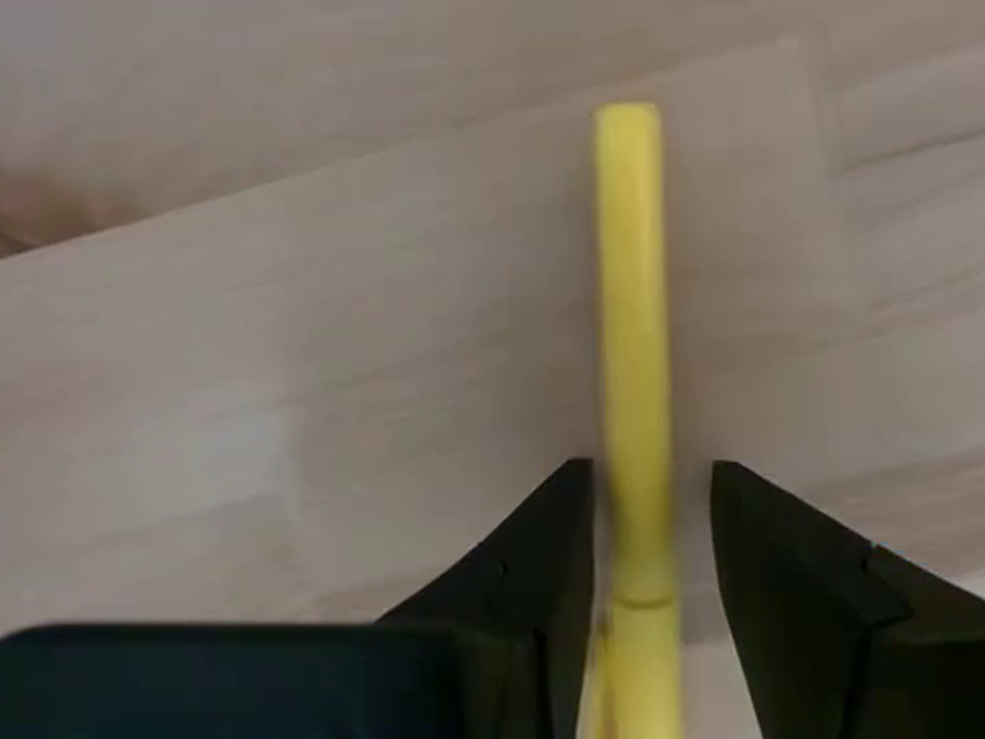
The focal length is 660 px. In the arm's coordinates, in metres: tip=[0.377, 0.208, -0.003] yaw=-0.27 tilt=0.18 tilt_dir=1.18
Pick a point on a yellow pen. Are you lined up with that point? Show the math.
Yellow pen: pixel (628, 308)
Spot straight below the gripper: (647, 484)
Offset right in the image ≈ -0.005 m
Offset up in the image ≈ 0.029 m
Image right, in the arm's axes = (cos(yaw), sin(yaw)) = (cos(-0.27), sin(-0.27)) = (0.964, -0.267)
Image up, in the arm's axes = (-sin(yaw), cos(yaw)) = (0.267, 0.964)
Move = offset right × image right + offset up × image up = -0.005 × (0.964, -0.267) + 0.029 × (0.267, 0.964) = (0.003, 0.029) m
Target = tip + move = (0.377, 0.208) + (0.003, 0.029) = (0.380, 0.237) m
Length of the move = √(0.003² + 0.029²) = 0.029 m
Lined up (within 0.02 m)? 0.029 ≥ 0.02, so no
